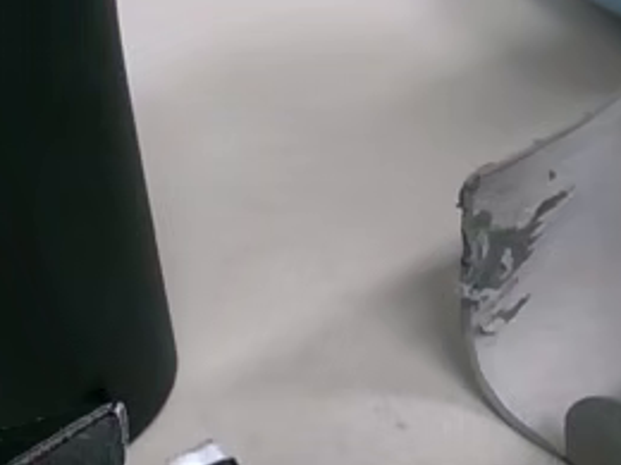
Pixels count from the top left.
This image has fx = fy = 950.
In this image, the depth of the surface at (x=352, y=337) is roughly 22 cm.
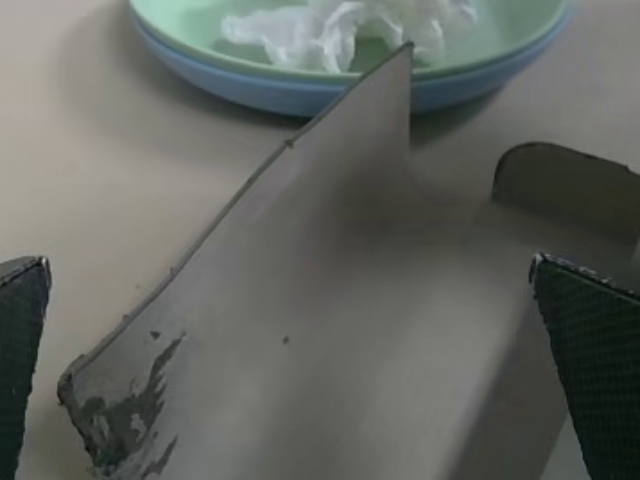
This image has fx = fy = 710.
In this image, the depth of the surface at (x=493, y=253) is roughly 22 cm.
